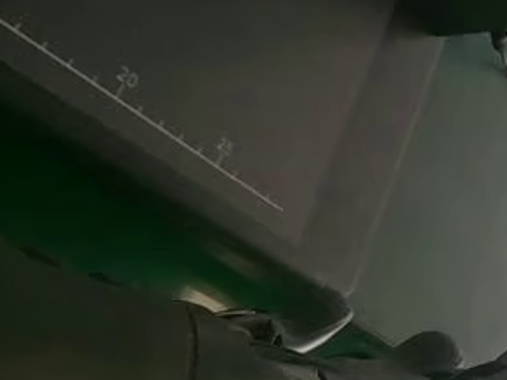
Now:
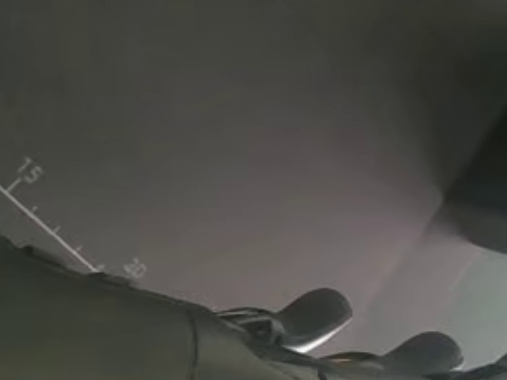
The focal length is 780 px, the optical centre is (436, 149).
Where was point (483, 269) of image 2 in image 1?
[454, 76]
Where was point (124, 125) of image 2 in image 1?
out of view
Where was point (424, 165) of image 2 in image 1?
out of view
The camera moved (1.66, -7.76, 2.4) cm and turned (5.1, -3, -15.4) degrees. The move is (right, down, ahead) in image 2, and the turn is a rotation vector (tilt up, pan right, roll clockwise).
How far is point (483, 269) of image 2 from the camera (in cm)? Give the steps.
Match in image 1: (454, 76)
Lens distortion: small
Corrected for the turn = (454, 76) rotated by (-5.1, 3, 15.4) degrees = (504, 158)
Disparity in y = 158 − 269 = -111 px
Pixels from centre = 158 − 149 = 9 px
Depth = (focal length × move down − pixels from centre × move ahead) ÷ disparity = (780 × (-7.76) − 9 × 2.4) ÷ (-111) = (-6052.8 − 21.6) ÷ (-111) = -6074.4 ÷ (-111) = 54.7 cm
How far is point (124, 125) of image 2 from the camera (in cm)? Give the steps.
Match in image 1: out of view, so can't triangulate
Estimated depth ≈ 28.9 cm
